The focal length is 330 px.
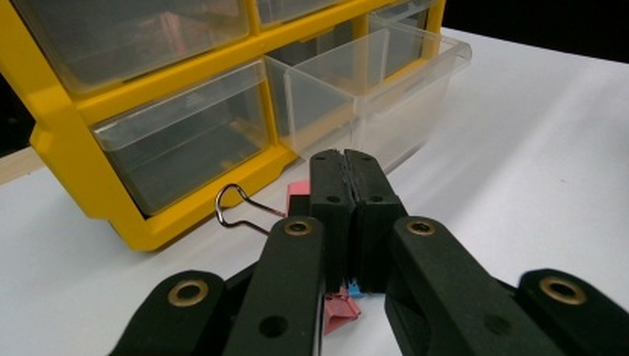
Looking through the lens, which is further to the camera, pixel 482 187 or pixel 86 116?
pixel 482 187

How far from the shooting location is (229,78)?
22.0 centimetres

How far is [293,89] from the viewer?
233 millimetres

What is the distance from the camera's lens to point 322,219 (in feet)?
0.280

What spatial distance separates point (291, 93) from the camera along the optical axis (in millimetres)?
238

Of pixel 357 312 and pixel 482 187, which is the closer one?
pixel 357 312

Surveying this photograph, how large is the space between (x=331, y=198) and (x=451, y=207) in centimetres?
20.1

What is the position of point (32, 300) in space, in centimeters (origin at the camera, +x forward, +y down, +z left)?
(21.9, 8.1, 18.6)

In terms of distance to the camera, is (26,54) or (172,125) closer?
(26,54)

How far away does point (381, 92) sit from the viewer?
0.193 metres

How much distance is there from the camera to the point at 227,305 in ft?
0.210

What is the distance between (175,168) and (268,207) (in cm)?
7.3

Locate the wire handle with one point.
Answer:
(241, 209)

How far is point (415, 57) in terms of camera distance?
0.915 feet

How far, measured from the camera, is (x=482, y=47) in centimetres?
48.8

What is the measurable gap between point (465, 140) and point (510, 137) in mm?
46

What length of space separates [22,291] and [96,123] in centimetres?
14.1

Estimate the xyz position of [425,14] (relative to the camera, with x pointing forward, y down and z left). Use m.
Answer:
(0.373, -0.186, -0.126)
